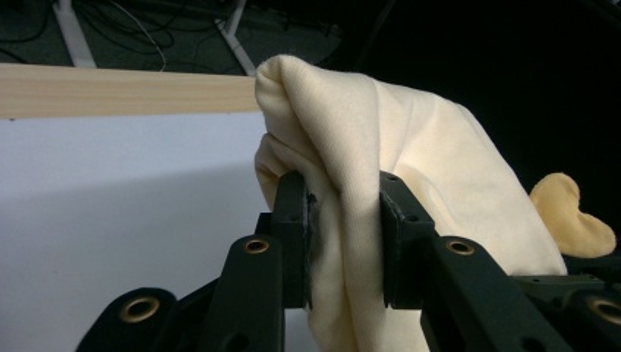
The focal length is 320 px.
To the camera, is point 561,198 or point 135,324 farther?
point 561,198

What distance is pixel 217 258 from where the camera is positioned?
276 mm

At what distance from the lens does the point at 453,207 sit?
5.62 inches

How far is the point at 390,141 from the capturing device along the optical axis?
0.12m

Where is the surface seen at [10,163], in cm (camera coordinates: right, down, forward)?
(-23.2, -1.0, 24.5)

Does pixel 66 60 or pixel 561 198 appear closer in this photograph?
pixel 561 198

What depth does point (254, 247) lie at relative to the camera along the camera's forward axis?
0.07 meters

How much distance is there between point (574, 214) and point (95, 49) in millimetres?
1587

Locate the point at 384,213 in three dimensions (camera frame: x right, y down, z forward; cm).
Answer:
(2.0, 1.0, 8.5)

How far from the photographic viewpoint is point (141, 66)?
1329 millimetres

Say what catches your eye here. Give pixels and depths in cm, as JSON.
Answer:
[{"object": "light wooden strip", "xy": [125, 88], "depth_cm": 36.8}]

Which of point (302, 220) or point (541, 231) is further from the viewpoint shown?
point (541, 231)

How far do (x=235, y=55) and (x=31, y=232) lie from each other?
163.8 cm

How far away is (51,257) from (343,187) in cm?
23.7

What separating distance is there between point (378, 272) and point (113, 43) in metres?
1.62

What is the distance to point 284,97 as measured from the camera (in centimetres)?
9.7

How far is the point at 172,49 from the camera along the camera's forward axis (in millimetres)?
1491

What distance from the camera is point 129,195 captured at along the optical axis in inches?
10.74
